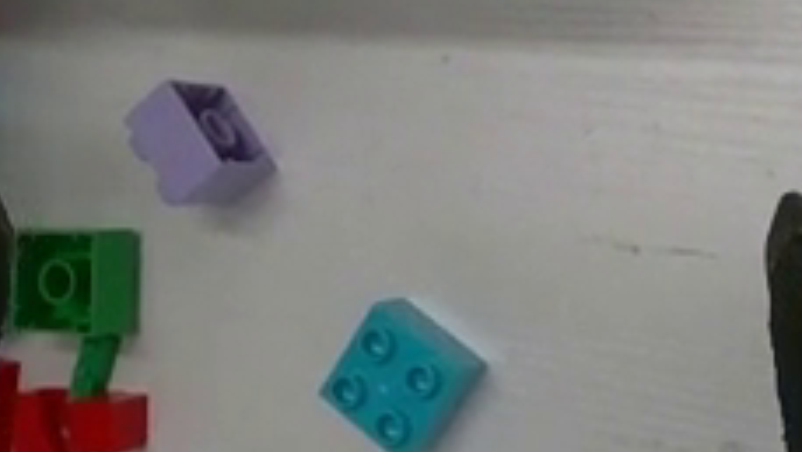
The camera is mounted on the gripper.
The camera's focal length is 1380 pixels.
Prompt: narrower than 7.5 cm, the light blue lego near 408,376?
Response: yes

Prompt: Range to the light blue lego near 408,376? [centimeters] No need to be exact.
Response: 37 cm

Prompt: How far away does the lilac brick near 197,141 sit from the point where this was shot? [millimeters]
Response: 391 mm

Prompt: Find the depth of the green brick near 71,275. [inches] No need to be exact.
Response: 16 in

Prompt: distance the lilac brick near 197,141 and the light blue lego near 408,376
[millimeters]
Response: 89 mm

